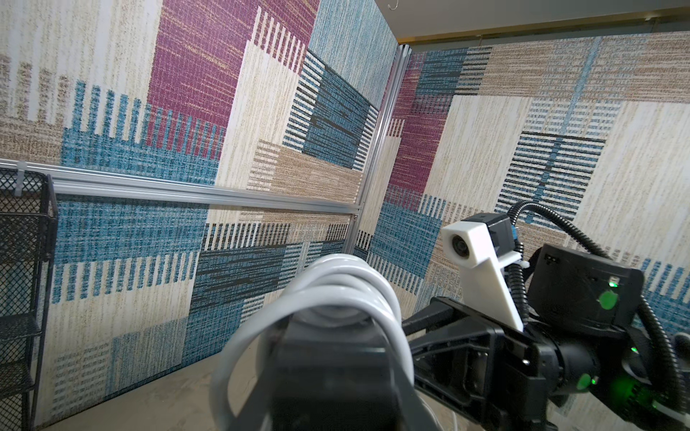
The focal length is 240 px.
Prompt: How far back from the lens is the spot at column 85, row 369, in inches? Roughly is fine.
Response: Approximately 16 inches

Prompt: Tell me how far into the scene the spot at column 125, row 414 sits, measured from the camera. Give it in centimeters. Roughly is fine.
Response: Approximately 42 centimeters

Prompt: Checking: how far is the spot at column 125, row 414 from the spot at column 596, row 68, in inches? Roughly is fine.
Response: Approximately 46 inches

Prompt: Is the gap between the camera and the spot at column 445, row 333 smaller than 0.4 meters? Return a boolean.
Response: True

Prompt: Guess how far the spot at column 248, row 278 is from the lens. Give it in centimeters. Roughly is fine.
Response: Approximately 63 centimeters

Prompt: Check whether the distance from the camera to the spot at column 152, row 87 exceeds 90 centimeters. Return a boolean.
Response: False

